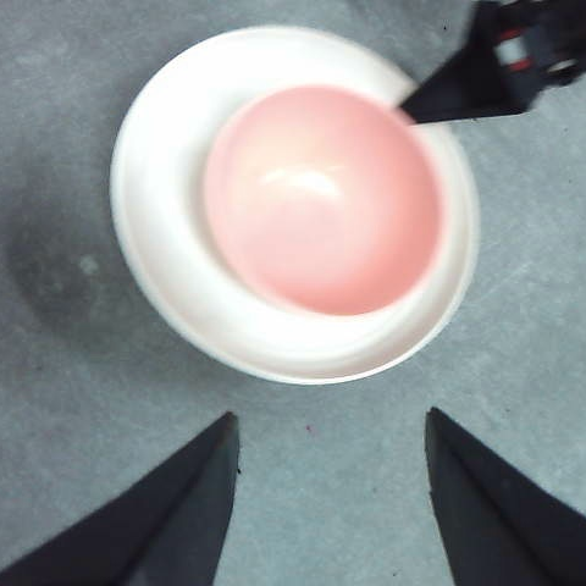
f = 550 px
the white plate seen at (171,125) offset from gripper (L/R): Left by 0.09 m.
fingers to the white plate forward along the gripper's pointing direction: 0.21 m.
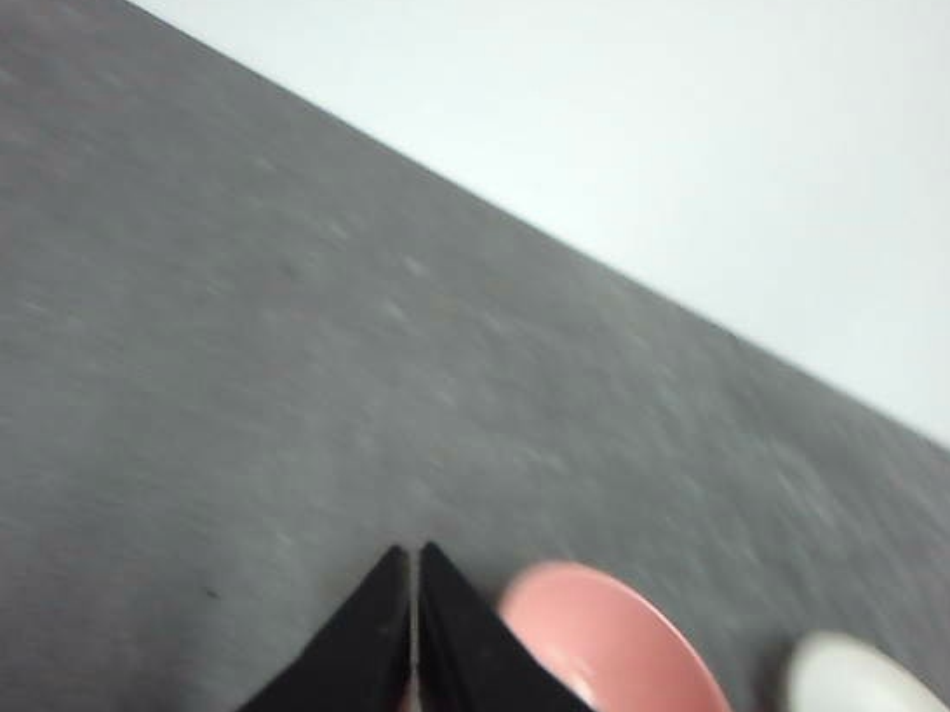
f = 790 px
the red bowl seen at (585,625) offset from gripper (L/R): Right by 0.08 m.
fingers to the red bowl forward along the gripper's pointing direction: 0.20 m.
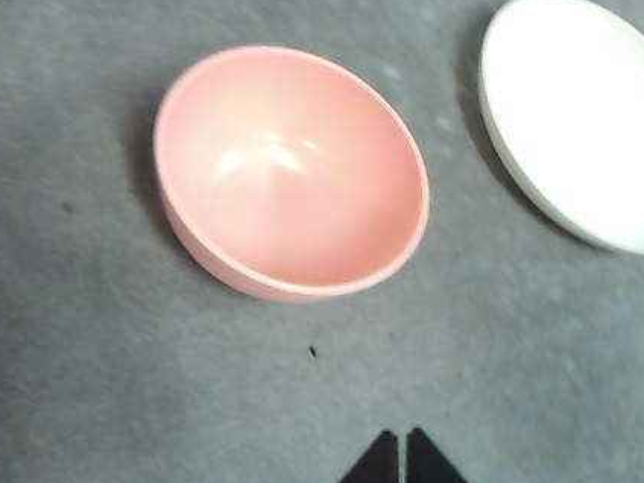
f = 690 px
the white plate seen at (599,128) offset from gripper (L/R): Right by 0.14 m.
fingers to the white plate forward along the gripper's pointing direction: 0.39 m.
